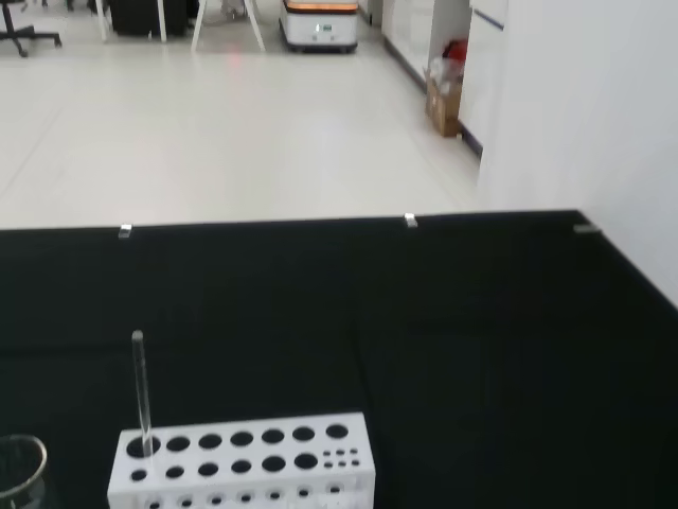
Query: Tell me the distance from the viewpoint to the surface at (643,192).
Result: 105.0 centimeters
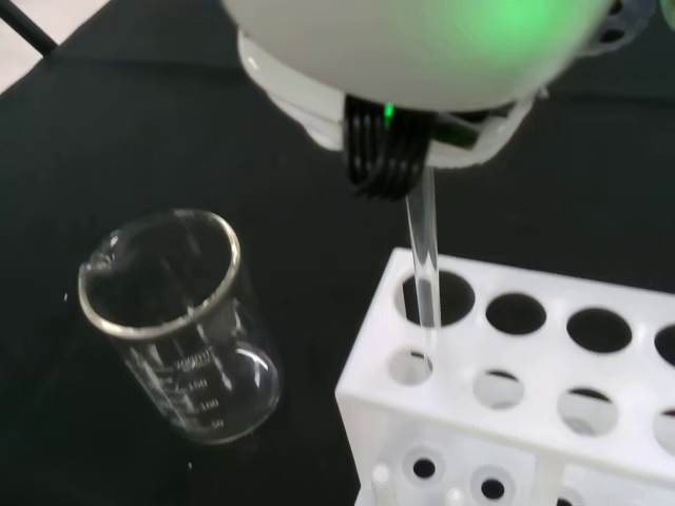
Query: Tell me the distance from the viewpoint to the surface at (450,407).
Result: 21.5 centimeters
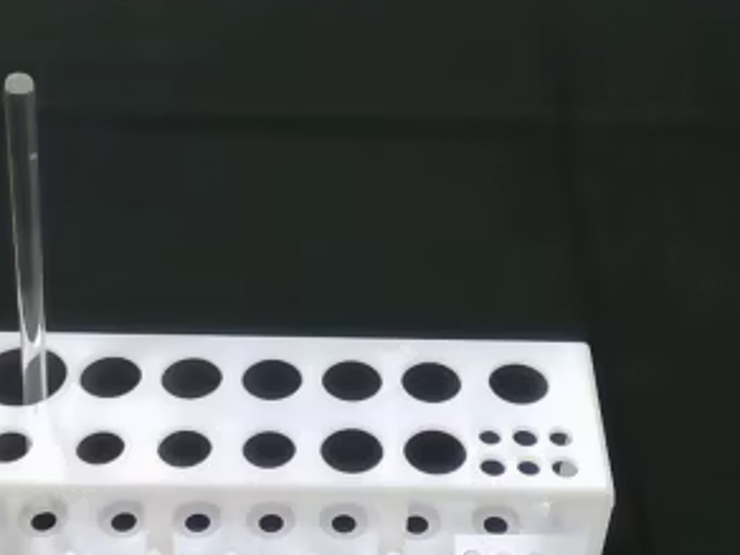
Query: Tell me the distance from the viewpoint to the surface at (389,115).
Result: 80.5 centimeters
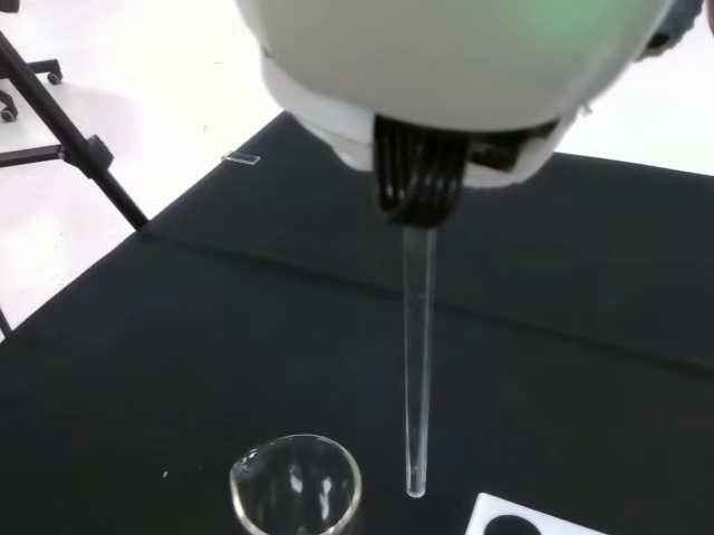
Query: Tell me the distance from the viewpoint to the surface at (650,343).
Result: 57.2 centimeters
